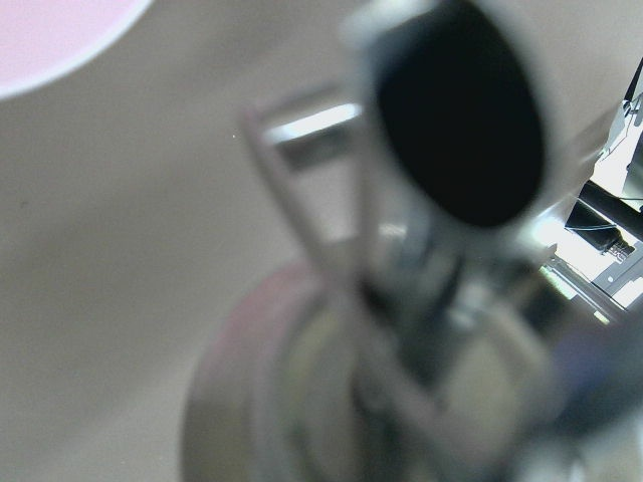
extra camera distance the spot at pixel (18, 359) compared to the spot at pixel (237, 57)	50 millimetres
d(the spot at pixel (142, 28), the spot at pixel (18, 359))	214 millimetres
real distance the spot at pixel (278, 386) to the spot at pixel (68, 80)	156 millimetres
